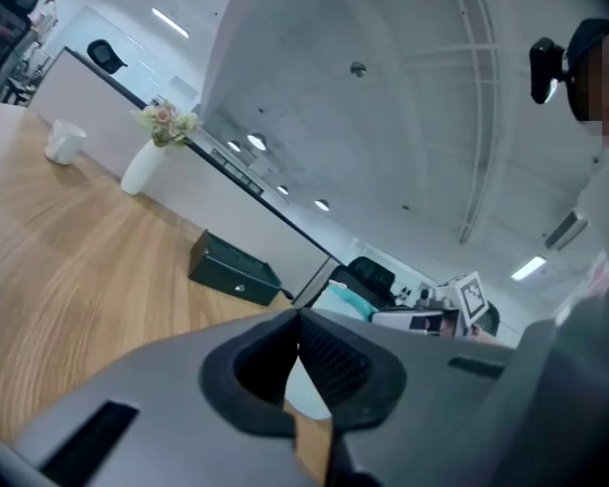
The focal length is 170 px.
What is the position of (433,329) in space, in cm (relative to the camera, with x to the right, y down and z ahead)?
(18.0, 12.4, 19.9)

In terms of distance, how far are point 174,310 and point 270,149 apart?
627.0 centimetres

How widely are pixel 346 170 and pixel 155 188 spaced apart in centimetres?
461.2

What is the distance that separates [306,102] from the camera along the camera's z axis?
2.851 metres

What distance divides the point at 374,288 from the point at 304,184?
544.4 cm

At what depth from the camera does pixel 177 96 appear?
267.7 centimetres

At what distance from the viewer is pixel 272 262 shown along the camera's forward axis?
0.954 m

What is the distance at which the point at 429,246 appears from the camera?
4424mm

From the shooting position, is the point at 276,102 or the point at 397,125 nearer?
the point at 397,125

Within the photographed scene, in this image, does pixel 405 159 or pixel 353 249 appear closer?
pixel 405 159

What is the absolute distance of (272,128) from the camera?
167.19 inches

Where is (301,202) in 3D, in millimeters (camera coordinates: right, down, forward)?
(-131, -1644, 6713)

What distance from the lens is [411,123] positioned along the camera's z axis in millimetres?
2142

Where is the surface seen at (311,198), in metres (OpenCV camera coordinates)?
(0.264, -1.701, 6.234)

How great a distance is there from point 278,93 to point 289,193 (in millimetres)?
4012

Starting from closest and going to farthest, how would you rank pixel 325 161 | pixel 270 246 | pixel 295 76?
1. pixel 270 246
2. pixel 295 76
3. pixel 325 161

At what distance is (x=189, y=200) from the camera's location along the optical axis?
1.826ft

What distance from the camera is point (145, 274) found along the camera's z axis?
0.233m

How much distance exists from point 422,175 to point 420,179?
11.0 cm

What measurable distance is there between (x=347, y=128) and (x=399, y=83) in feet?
4.832

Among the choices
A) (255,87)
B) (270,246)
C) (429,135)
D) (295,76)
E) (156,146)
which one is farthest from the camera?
(255,87)

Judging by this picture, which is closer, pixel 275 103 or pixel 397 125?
pixel 397 125

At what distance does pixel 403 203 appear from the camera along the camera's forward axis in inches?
165.65
